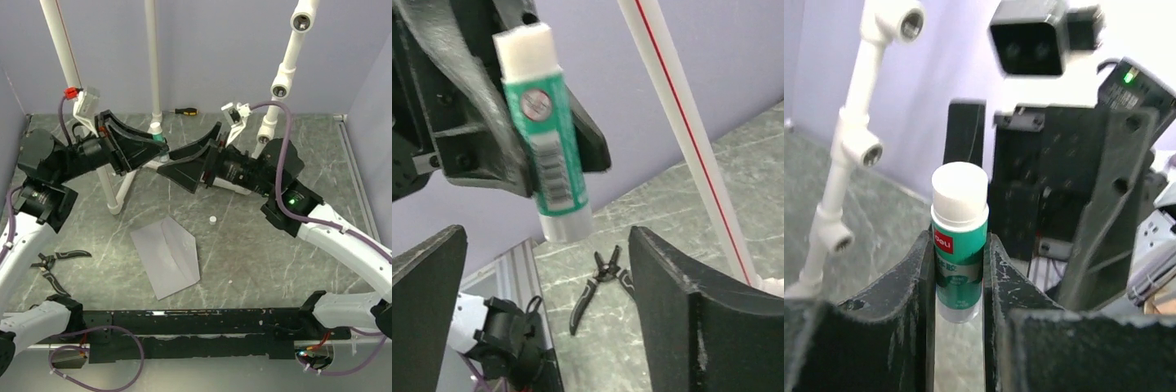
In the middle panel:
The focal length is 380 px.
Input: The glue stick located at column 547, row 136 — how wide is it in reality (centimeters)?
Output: 1.7
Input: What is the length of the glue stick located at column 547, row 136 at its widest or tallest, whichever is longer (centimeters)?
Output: 7.3
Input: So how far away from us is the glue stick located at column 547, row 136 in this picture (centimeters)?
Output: 12.4
